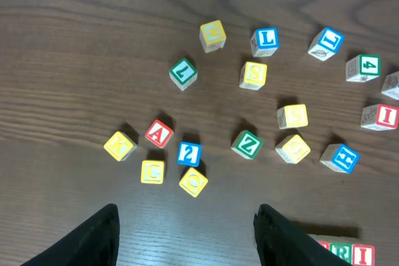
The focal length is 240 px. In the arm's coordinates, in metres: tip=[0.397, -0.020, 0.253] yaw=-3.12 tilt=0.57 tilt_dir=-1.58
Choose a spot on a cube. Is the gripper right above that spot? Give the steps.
Cube: pixel (159, 133)
Spot straight below the gripper: (180, 177)
Error right in the picture ≈ -0.030 m
Error up in the picture ≈ 0.061 m
Picture right, in the arm's axes = (cos(yaw), sin(yaw)) = (cos(-3.12), sin(-3.12)) = (-1.000, -0.022)
Picture up, in the arm's axes = (-sin(yaw), cos(yaw)) = (0.022, -1.000)
Move = error right × picture right + error up × picture up = -0.030 × (-1.000, -0.022) + 0.061 × (0.022, -1.000) = (0.031, -0.060) m
New position = tip + move = (0.397, -0.020) + (0.031, -0.060) = (0.428, -0.080) m
Distance to move = √(0.031² + (-0.060)²) = 0.068 m
Lined up (within 0.02 m)? 0.068 ≥ 0.02, so no
